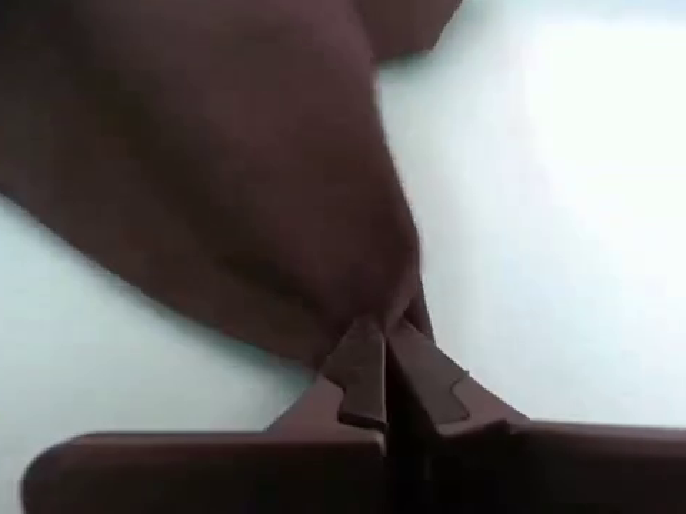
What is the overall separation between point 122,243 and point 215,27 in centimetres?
8.1

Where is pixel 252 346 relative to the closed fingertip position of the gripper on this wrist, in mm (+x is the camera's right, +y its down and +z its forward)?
(-34, 7, 26)

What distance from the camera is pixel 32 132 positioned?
0.480ft

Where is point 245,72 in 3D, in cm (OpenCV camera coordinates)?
(-3.3, -6.3, 15.6)

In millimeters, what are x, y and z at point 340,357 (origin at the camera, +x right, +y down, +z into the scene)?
(0, 18, 82)

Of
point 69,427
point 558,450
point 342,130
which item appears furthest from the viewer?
point 342,130

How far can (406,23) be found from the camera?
0.193 m

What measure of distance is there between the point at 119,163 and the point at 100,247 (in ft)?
0.097

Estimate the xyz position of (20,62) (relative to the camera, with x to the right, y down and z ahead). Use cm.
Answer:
(-10.8, -6.6, 15.1)

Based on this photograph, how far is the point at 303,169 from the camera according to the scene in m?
0.149

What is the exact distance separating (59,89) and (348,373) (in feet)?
0.469

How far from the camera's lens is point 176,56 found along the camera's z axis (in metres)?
0.153

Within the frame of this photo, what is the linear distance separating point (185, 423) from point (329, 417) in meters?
0.075

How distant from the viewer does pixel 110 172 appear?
5.76 inches

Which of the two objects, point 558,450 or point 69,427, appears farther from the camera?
point 69,427

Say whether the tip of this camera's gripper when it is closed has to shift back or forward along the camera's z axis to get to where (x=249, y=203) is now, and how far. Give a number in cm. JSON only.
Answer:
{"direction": "forward", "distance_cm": 3.3}

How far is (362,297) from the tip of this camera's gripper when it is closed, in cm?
2.7

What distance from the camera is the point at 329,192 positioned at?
14.8cm

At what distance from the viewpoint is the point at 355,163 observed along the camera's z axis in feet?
0.498

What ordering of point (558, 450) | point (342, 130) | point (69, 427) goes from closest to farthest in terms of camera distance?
point (558, 450) < point (69, 427) < point (342, 130)

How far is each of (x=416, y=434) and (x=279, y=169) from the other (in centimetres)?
9.9

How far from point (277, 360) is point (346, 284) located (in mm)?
30

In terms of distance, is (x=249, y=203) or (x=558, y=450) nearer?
(x=558, y=450)

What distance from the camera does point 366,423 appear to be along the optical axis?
0.061m

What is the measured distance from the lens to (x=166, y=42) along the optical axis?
15.3cm

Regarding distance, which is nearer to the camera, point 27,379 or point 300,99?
point 27,379
